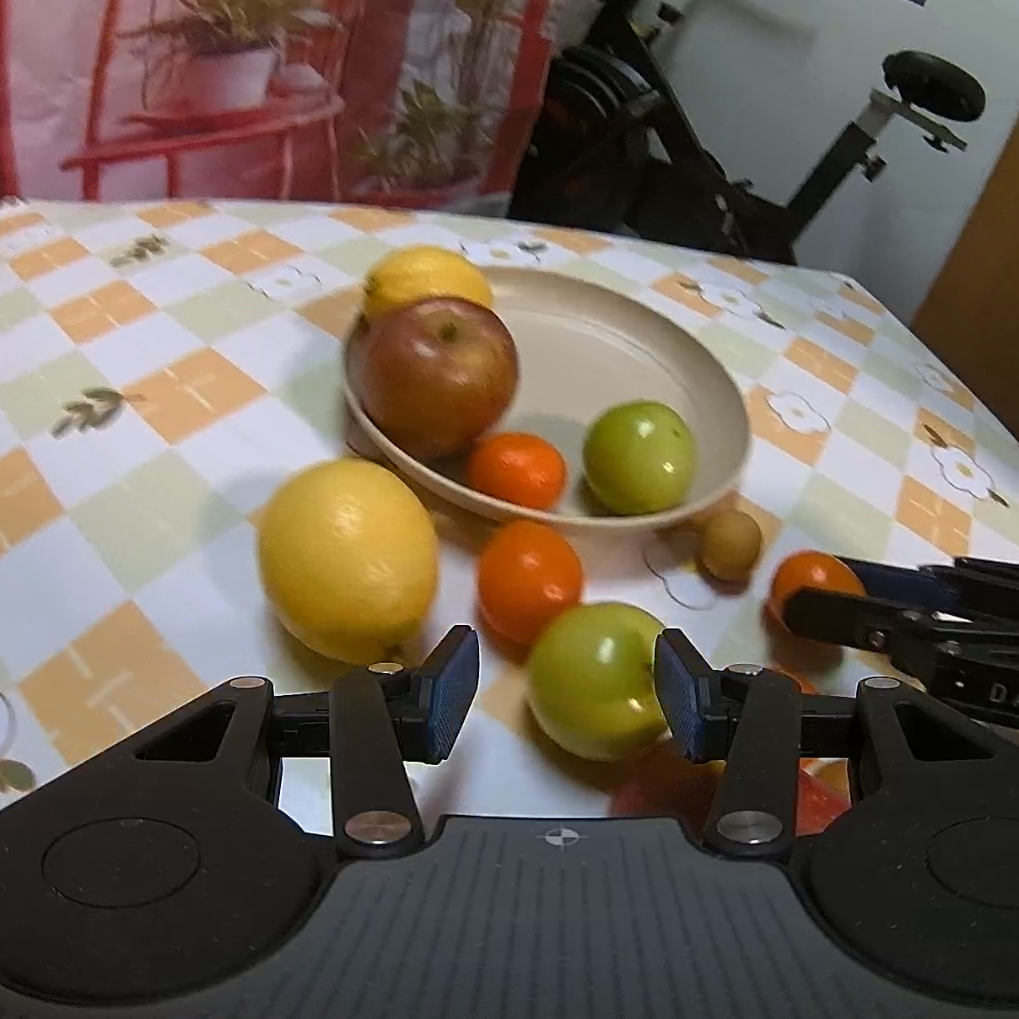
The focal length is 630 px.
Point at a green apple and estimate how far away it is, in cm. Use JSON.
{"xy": [592, 689], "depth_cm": 16.7}
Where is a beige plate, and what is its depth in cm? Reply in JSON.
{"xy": [597, 350], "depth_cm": 34.6}
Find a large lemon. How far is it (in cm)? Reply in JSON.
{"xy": [348, 552], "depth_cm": 16.5}
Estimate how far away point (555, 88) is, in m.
1.199
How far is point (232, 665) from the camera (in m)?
0.177
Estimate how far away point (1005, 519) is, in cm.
35.3
